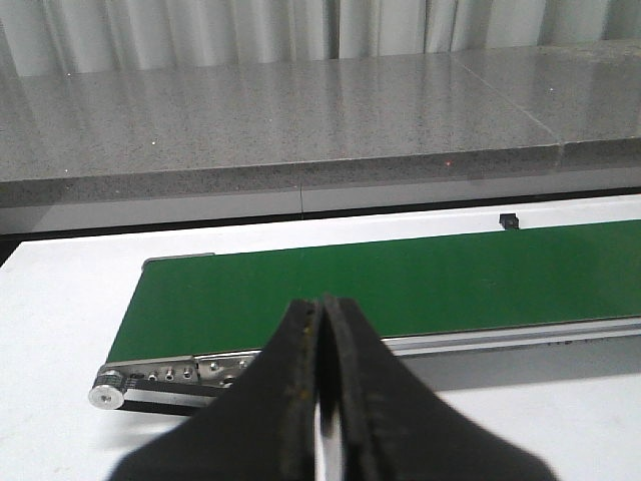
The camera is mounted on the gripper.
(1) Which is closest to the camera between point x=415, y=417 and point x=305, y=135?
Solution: Point x=415, y=417.
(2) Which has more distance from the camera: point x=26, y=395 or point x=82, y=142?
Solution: Point x=82, y=142.
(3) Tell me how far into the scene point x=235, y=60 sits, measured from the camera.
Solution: 126.2 cm.
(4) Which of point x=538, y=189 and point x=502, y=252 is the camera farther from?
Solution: Point x=538, y=189.
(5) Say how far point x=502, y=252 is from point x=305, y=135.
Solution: 37.2 cm.
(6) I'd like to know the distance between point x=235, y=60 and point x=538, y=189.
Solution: 83.8 cm.
